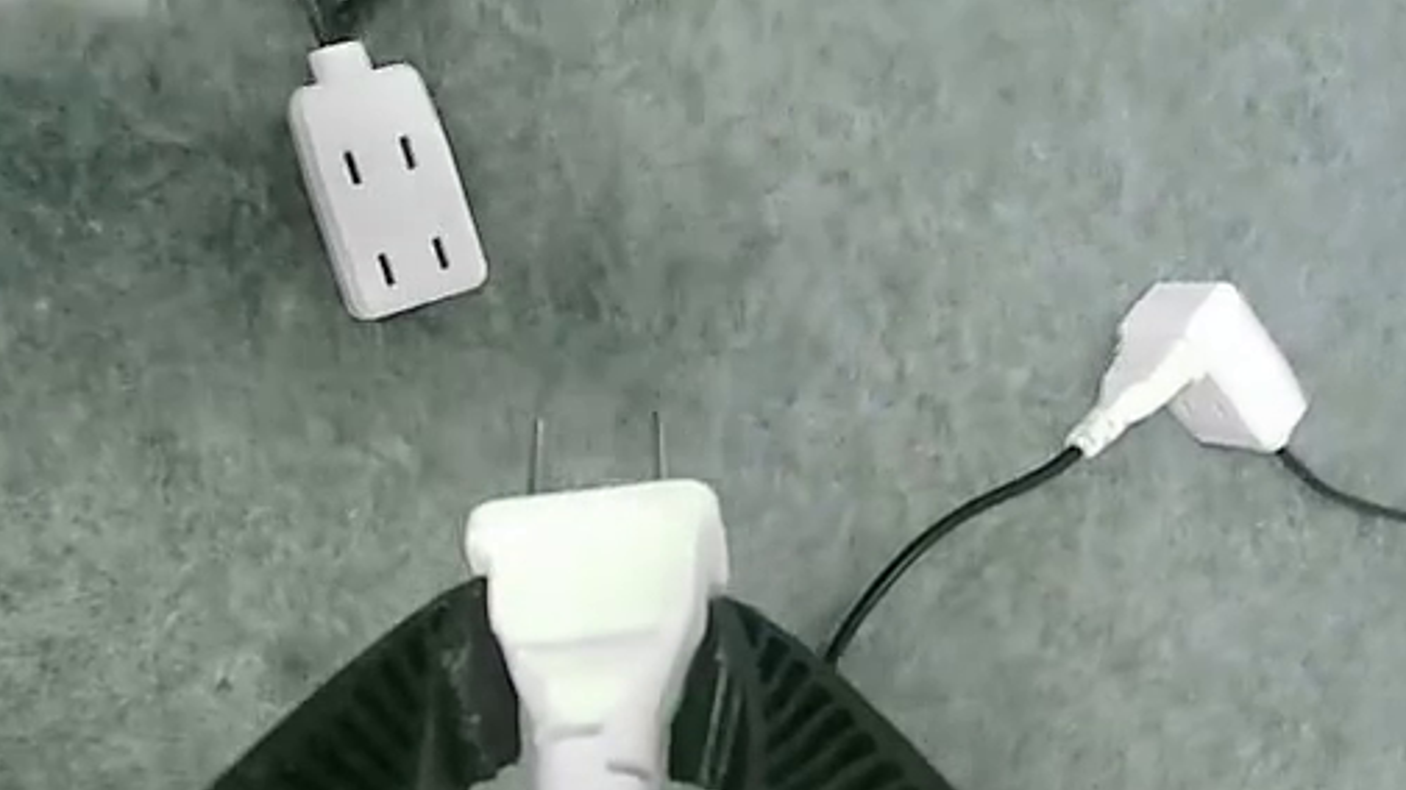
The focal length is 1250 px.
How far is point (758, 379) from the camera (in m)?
0.32
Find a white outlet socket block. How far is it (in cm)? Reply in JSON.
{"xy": [388, 190], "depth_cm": 26.4}
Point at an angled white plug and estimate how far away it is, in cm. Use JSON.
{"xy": [1209, 363], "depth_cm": 32.9}
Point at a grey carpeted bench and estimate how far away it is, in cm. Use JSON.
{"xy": [79, 490], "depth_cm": 26.4}
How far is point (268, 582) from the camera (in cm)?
27.8
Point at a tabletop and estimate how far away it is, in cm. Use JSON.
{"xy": [1023, 101], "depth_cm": 33.6}
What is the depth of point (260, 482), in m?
0.28
